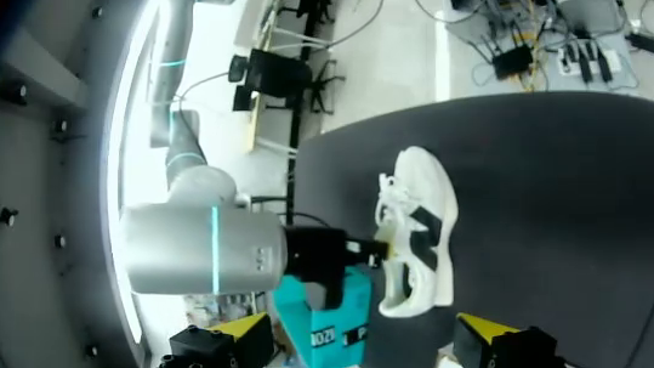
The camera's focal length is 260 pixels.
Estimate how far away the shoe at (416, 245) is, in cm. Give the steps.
Actual size ≈ 28.2 cm
Opposite edges: (416, 147), (416, 315)
Apparent size = 315 − 147 = 168 px
Distance from the camera = focal length × actual size ÷ apparent size = 260 × 28.2 ÷ 168 = 43.6 cm
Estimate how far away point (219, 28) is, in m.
2.298
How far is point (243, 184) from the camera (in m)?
2.928
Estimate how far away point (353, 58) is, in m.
2.063
